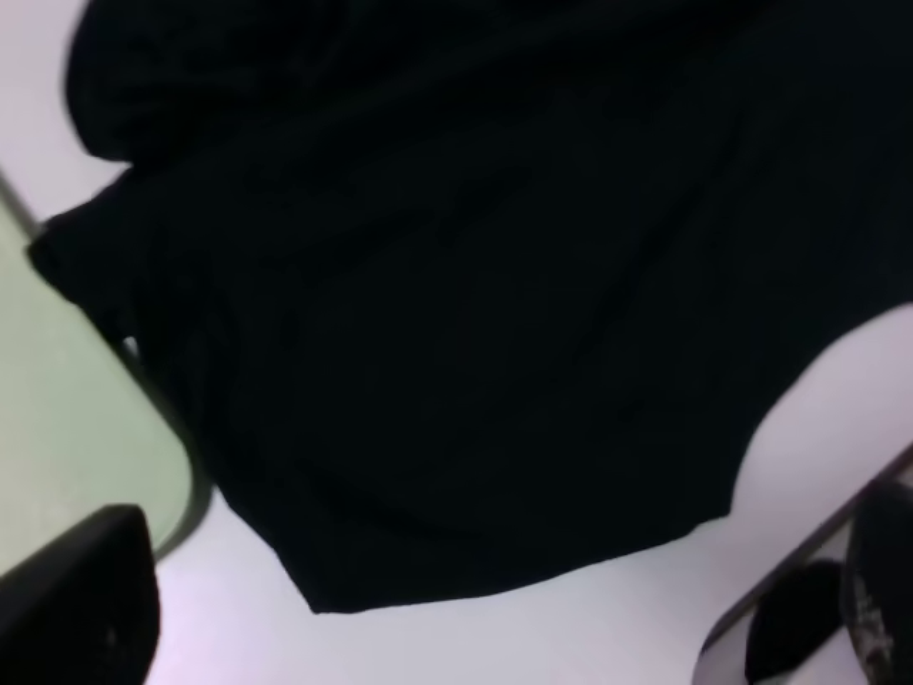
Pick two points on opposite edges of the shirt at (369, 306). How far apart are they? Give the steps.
Actual size ~ 38.6 cm
Opposite edges: (80, 306), (896, 306)
Size in the image = 896 - 80 = 816 px
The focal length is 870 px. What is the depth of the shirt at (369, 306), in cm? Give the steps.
Distance = focal length * actual size / size in the image = 870 * 38.6 / 816 = 41.2 cm
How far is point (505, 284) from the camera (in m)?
0.416
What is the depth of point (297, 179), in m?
0.412
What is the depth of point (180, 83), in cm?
42.0
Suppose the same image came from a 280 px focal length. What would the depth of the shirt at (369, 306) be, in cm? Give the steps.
Distance = focal length * actual size / size in the image = 280 * 38.6 / 816 = 13.2 cm
